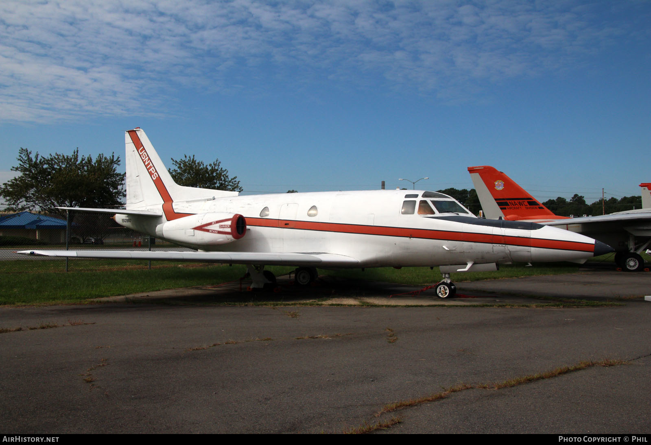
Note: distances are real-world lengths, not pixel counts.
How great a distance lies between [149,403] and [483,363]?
3619 millimetres

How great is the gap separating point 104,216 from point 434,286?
25149mm

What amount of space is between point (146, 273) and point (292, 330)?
11.3 meters

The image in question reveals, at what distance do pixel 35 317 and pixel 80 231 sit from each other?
1020 inches

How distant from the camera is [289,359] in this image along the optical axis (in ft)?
17.9

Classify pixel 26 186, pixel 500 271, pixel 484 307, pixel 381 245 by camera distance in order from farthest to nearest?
pixel 26 186 > pixel 500 271 > pixel 381 245 > pixel 484 307

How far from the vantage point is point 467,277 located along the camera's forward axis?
54.5ft

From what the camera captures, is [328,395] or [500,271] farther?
[500,271]

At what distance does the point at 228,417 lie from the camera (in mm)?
3631

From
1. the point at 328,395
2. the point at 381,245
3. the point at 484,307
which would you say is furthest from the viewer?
the point at 381,245

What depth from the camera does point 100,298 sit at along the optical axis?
11008 mm

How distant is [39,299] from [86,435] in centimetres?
862

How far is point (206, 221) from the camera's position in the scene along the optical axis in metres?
13.6

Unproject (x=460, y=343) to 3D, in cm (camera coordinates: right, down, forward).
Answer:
(187, 168, 629)

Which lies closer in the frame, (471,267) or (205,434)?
(205,434)

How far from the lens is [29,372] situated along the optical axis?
4879 mm

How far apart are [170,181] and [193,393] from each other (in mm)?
13218

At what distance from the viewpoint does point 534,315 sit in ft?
28.4

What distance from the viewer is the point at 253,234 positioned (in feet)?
45.1

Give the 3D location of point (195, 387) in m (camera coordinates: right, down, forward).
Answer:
(-1.26, 1.60, 4.41)

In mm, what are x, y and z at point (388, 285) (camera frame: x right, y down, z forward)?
(2037, 2037, 14727)

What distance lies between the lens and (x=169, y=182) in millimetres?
16219

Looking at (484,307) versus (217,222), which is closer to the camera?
(484,307)
